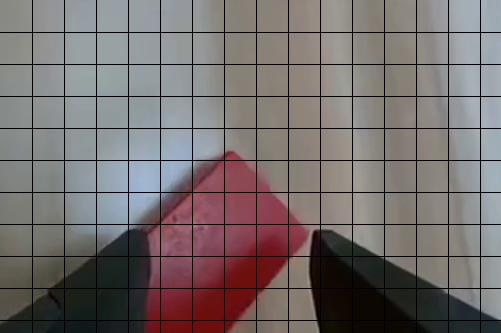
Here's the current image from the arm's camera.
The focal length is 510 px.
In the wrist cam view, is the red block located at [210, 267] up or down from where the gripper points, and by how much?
down: 0.8 cm
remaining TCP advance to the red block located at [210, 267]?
0.8 cm
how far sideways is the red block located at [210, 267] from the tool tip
left: 0.3 cm
